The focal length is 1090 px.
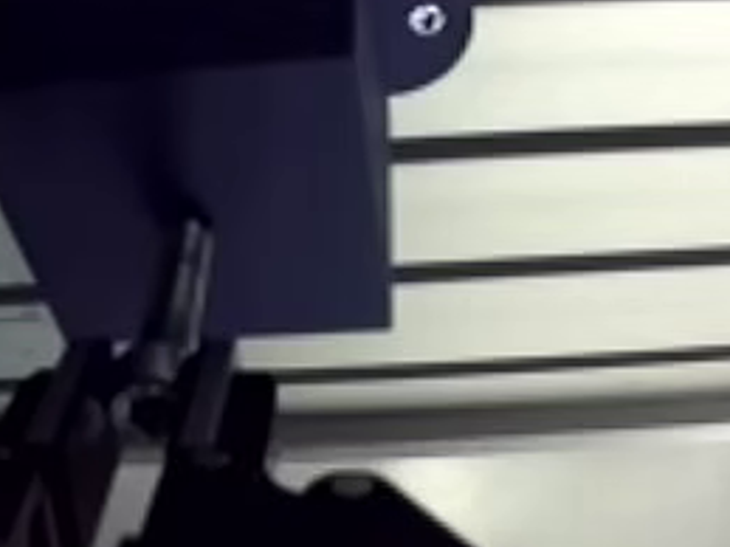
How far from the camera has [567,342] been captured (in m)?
0.350

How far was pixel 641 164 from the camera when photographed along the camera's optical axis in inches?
11.45

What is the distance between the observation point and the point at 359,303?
226mm

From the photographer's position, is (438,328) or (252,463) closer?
(252,463)

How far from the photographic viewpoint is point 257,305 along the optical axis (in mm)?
227

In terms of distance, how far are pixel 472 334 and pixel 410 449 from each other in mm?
58

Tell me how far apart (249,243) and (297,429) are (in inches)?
7.17

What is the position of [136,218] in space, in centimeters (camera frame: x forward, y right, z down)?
(20.8, -4.5, -1.1)

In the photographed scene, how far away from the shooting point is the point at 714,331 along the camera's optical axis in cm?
34.5

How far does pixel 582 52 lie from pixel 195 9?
4.32 inches

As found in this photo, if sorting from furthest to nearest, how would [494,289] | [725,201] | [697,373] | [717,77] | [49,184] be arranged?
[697,373], [494,289], [725,201], [717,77], [49,184]

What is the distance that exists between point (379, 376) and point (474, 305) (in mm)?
52

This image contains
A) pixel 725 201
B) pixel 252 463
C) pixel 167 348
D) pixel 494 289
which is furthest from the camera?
pixel 494 289

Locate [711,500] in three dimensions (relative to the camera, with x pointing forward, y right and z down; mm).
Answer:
(407, 138, 90)

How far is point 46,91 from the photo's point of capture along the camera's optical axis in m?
0.184

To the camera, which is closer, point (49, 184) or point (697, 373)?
point (49, 184)

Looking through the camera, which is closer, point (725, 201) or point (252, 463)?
point (252, 463)

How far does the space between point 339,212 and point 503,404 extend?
7.53 inches

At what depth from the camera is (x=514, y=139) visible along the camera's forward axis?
290mm

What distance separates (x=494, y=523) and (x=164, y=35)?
0.286 m

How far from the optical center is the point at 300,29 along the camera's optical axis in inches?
7.30

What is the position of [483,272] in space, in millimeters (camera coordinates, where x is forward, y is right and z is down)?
(329, 36, 0)

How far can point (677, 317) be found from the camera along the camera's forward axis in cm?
34.0
